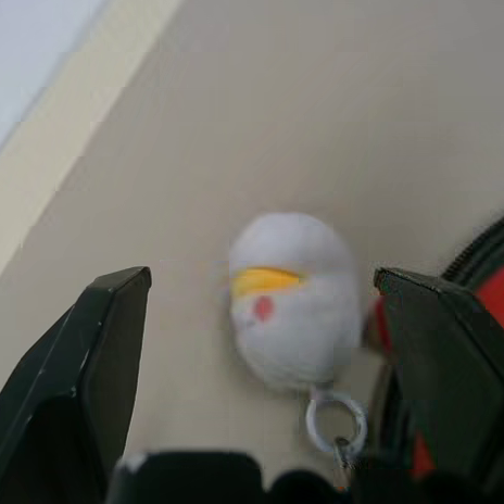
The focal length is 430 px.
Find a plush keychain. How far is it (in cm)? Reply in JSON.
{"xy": [295, 300], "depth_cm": 14.5}
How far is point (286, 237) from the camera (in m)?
0.152
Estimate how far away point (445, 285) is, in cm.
8.1
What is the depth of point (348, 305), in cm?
14.7
